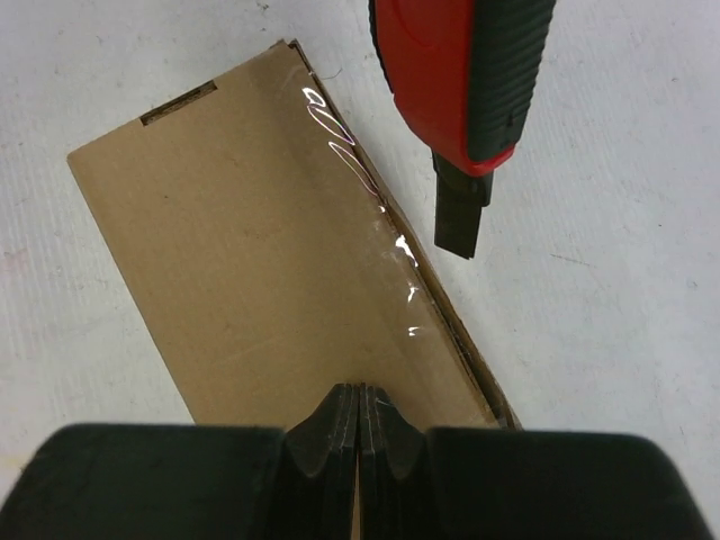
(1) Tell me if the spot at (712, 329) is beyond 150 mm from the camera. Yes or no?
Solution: yes
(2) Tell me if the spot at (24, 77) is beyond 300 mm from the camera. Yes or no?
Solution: no
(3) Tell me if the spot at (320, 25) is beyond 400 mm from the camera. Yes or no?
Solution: no
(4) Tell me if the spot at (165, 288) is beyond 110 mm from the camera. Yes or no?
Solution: yes
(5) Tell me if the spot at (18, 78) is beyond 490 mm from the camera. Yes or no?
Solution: no
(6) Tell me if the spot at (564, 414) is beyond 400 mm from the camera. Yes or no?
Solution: no
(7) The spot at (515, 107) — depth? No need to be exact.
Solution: 87 mm
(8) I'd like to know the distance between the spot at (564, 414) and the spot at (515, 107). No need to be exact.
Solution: 157 mm
